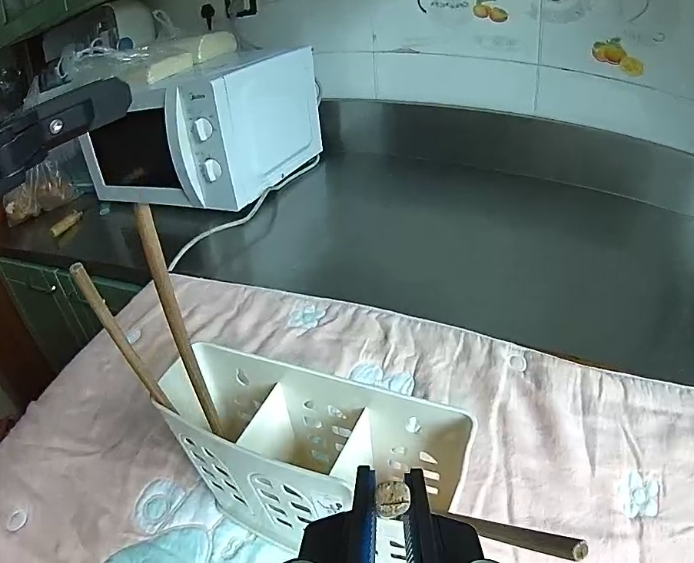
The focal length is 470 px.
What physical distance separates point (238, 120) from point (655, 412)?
2.376 ft

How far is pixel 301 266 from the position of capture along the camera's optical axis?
0.665 m

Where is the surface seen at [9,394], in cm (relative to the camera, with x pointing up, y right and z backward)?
(-32.2, -116.2, -128.3)

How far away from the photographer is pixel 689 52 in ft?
2.031

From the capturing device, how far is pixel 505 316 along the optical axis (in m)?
0.542

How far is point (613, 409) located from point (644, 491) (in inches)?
3.67

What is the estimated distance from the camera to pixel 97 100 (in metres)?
0.163

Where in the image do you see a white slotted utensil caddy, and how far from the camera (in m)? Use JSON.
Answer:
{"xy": [261, 478], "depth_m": 0.254}

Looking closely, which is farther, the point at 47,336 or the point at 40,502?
the point at 47,336

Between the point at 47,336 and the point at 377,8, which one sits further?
the point at 47,336

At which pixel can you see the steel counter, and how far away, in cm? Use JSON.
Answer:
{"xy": [500, 224], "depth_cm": 72.6}

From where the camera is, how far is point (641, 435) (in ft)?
1.196

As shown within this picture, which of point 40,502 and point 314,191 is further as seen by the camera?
point 314,191

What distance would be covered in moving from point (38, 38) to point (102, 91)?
131.3 centimetres

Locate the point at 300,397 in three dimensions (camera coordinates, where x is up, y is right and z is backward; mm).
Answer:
(-74, -31, -296)

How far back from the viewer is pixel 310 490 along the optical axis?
0.235m

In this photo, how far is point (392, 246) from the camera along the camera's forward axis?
27.14 inches

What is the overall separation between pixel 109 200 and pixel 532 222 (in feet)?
2.871

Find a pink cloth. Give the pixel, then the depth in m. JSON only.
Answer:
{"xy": [577, 424], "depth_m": 0.386}

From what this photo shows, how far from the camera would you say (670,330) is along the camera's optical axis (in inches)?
19.56
